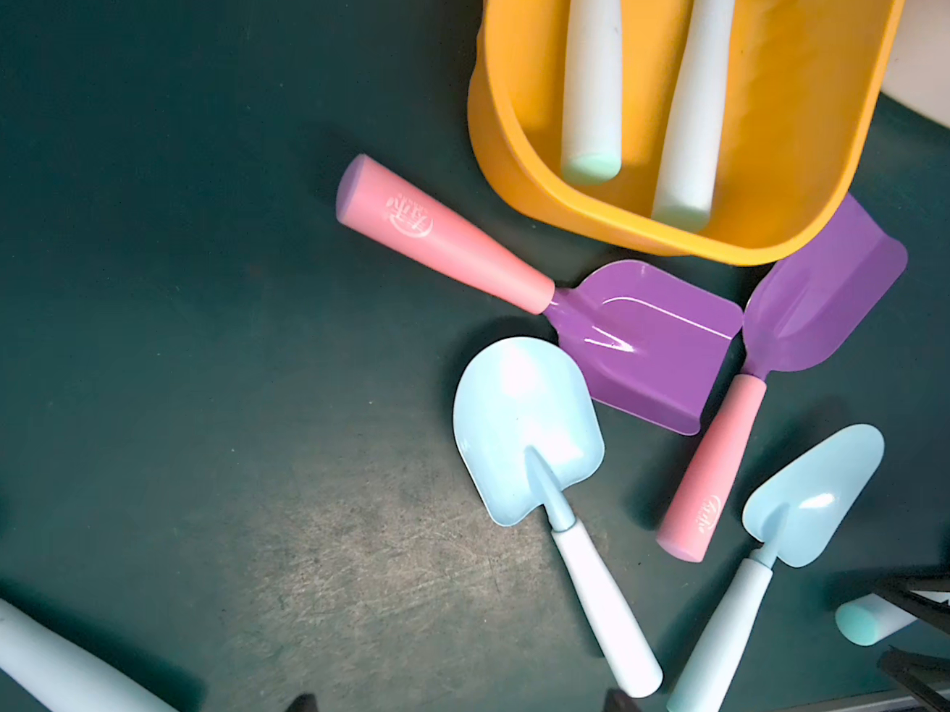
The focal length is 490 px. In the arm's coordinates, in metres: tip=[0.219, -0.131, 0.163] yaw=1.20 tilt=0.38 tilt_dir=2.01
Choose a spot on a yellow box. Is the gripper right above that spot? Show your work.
Yellow box: pixel (820, 17)
Going straight down, the gripper lands at: (380, 457)
Offset right in the image ≈ 0.197 m
Offset up in the image ≈ 0.186 m
Image right, in the arm's axes = (cos(yaw), sin(yaw)) = (cos(1.20), sin(1.20)) = (0.362, 0.932)
Image up, in the arm's axes = (-sin(yaw), cos(yaw)) = (-0.932, 0.362)
Move = offset right × image right + offset up × image up = 0.197 × (0.362, 0.932) + 0.186 × (-0.932, 0.362) = (-0.102, 0.251) m
Goal = tip + move = (0.219, -0.131) + (-0.102, 0.251) = (0.117, 0.120) m
Distance to move = √((-0.102)² + 0.251²) = 0.271 m
Lined up (within 0.02 m)? 0.271 ≥ 0.02, so no
